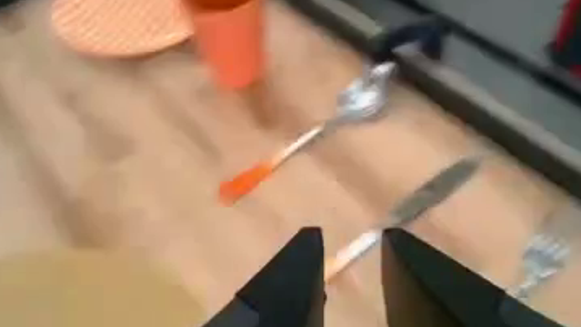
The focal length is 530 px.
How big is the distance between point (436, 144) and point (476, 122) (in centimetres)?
4.4

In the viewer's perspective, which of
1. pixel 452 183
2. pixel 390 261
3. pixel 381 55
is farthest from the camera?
pixel 381 55

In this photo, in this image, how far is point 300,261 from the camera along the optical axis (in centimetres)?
8.8

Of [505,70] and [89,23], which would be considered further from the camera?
[505,70]

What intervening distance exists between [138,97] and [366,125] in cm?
23.8

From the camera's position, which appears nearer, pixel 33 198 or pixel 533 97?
pixel 33 198

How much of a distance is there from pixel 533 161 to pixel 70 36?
0.50 m

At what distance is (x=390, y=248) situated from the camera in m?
0.10

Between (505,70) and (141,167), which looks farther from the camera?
(505,70)

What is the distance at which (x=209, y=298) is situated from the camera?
0.41 metres

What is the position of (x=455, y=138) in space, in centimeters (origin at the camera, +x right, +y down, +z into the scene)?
(15.1, -2.3, 48.0)

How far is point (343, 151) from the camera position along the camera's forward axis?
484 millimetres

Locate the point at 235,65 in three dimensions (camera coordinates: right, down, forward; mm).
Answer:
(-53, -95, 518)

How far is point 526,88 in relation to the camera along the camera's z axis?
1631mm

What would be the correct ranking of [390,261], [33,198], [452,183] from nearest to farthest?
[390,261], [452,183], [33,198]

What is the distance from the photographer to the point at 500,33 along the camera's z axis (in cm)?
178.6

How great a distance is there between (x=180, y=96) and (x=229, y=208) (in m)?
0.15

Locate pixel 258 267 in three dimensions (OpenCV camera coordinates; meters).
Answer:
(-0.025, 0.082, 0.419)

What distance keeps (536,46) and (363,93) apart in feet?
4.86

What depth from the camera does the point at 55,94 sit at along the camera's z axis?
57.1 centimetres

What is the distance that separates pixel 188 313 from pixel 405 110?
271mm

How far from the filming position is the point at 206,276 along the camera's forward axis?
0.42m

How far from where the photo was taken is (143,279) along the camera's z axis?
16.58 inches
